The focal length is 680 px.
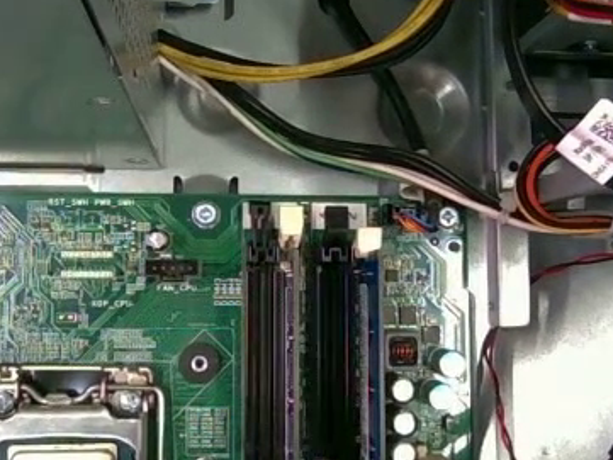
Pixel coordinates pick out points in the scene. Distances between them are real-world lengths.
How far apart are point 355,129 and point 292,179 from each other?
2.6 centimetres

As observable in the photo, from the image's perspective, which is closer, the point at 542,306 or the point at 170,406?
the point at 170,406

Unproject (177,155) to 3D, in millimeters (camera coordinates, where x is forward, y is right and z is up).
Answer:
(209, -40, 23)

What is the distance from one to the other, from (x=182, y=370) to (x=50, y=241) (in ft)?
0.177

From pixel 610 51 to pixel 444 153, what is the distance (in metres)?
0.062

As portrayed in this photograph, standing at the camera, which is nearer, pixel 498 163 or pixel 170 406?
pixel 170 406

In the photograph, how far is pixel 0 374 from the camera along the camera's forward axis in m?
0.183

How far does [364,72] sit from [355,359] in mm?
77

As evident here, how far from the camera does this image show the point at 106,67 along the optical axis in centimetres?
11.1

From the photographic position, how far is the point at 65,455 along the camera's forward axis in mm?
181

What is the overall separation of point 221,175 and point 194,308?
43 millimetres

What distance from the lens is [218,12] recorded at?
8.50 inches

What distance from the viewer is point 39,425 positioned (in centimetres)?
18.2

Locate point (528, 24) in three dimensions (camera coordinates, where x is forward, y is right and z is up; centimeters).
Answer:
(20.5, 6.5, 6.1)

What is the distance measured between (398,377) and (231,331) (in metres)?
0.050

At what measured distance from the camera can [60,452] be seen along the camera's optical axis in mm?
181

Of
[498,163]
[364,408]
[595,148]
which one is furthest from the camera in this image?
[498,163]

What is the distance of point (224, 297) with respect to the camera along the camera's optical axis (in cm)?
19.7

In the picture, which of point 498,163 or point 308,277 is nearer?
point 308,277

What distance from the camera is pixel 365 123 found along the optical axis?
21.8cm

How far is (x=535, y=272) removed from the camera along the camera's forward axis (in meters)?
0.224

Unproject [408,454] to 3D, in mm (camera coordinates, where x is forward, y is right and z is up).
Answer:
(188, 28, -62)

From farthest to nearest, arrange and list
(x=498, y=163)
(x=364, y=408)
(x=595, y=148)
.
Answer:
1. (x=498, y=163)
2. (x=364, y=408)
3. (x=595, y=148)
